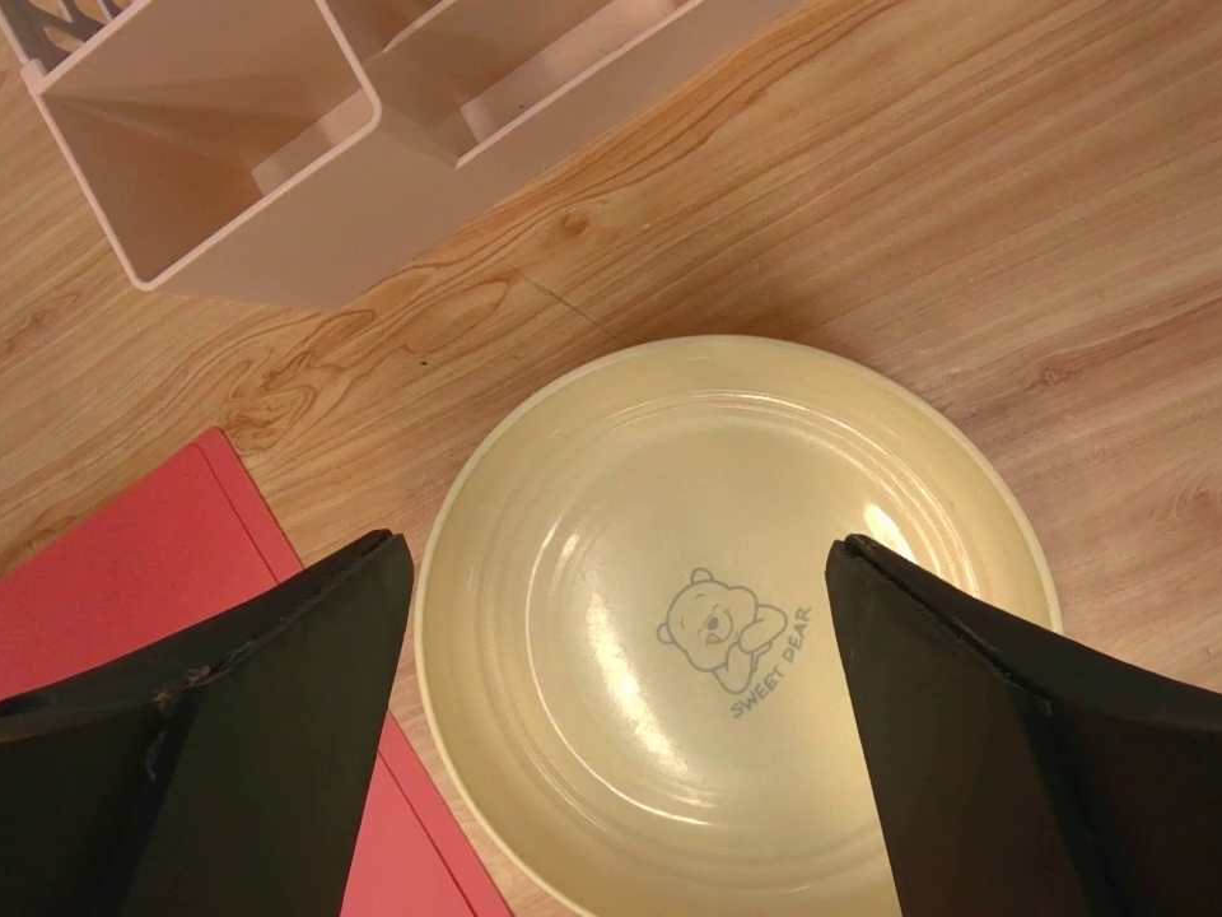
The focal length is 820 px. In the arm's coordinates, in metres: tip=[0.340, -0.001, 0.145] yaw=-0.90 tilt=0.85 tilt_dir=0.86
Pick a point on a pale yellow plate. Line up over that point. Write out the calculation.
Pale yellow plate: pixel (629, 660)
Going straight down, the gripper lands at: (696, 487)
Offset right in the picture ≈ -0.024 m
Offset up in the picture ≈ -0.059 m
Picture right, in the arm's axes = (cos(yaw), sin(yaw)) = (cos(-0.90), sin(-0.90)) = (0.622, -0.783)
Picture up, in the arm's axes = (-sin(yaw), cos(yaw)) = (0.783, 0.622)
Move = offset right × picture right + offset up × picture up = -0.024 × (0.622, -0.783) + (-0.059) × (0.783, 0.622) = (-0.061, -0.018) m
Goal = tip + move = (0.340, -0.001) + (-0.061, -0.018) = (0.279, -0.019) m
Distance to move = √((-0.061)² + (-0.018)²) = 0.064 m
Lined up already (within 0.02 m)? 0.064 ≥ 0.02, so no
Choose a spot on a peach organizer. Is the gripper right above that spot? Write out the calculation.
Peach organizer: pixel (295, 135)
Going straight down, the gripper lands at: (696, 487)
Offset right in the picture ≈ -0.145 m
Offset up in the picture ≈ 0.125 m
Picture right, in the arm's axes = (cos(yaw), sin(yaw)) = (cos(-0.90), sin(-0.90)) = (0.622, -0.783)
Picture up, in the arm's axes = (-sin(yaw), cos(yaw)) = (0.783, 0.622)
Move = offset right × picture right + offset up × picture up = -0.145 × (0.622, -0.783) + 0.125 × (0.783, 0.622) = (0.008, 0.191) m
Goal = tip + move = (0.340, -0.001) + (0.008, 0.191) = (0.348, 0.190) m
Distance to move = √(0.008² + 0.191²) = 0.191 m
Lined up (within 0.02 m)? 0.191 ≥ 0.02, so no
